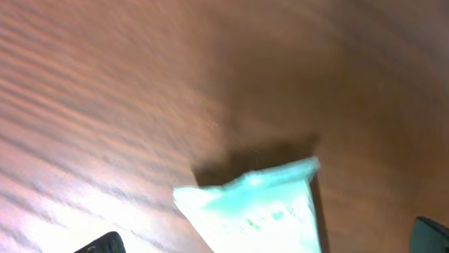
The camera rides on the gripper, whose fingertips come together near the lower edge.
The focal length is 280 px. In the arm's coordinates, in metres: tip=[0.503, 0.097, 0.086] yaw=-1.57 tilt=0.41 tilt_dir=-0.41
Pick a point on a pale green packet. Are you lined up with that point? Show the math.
Pale green packet: pixel (252, 216)
Spot straight below the gripper: (237, 197)
Offset right in the image ~ 0.009 m
Offset up in the image ~ -0.012 m
Image right, in the arm's axes = (cos(yaw), sin(yaw)) = (cos(-1.57), sin(-1.57)) = (0.001, -1.000)
Image up, in the arm's axes = (-sin(yaw), cos(yaw)) = (1.000, 0.001)
Move = offset right * image right + offset up * image up = 0.009 * (0.001, -1.000) + (-0.012) * (1.000, 0.001) = (-0.012, -0.009) m
Target = tip + move = (0.503, 0.097) + (-0.012, -0.009) = (0.491, 0.088) m
Length of the move = sqrt((-0.012)**2 + (-0.009)**2) = 0.015 m
Lined up (within 0.02 m)? 0.015 < 0.02, so yes
